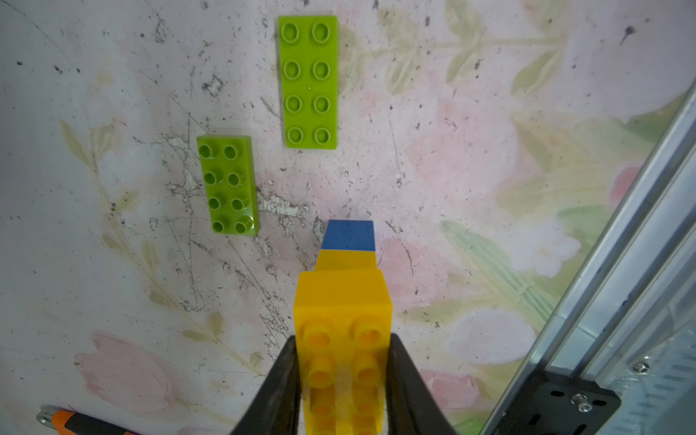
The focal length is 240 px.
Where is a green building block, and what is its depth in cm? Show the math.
Pixel: (308, 38)
Edge pixels: (282, 83), (337, 82)
Size in the image = √((337 − 282)² + (83 − 82)²) = 55 px
Actual size ≈ 3.2 cm
Distance from the camera = focal length × actual size ÷ size in the image = 240 × 3.2 ÷ 55 = 14.0 cm
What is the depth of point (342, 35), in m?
0.138
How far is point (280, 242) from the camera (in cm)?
18.6
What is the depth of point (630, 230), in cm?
16.1
